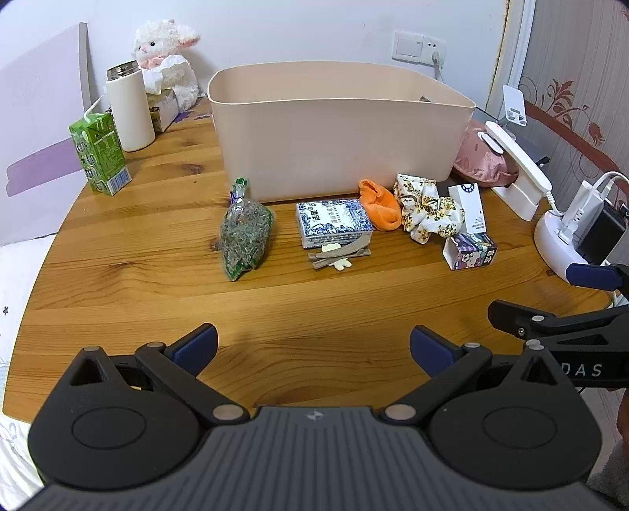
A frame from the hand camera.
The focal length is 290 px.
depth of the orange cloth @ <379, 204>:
301mm.
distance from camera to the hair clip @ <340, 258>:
256mm.
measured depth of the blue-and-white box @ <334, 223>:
259mm.
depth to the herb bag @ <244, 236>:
234mm.
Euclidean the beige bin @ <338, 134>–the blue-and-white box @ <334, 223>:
83mm.
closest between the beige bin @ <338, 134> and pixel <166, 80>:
The beige bin @ <338, 134>.
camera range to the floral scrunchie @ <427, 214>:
265mm.
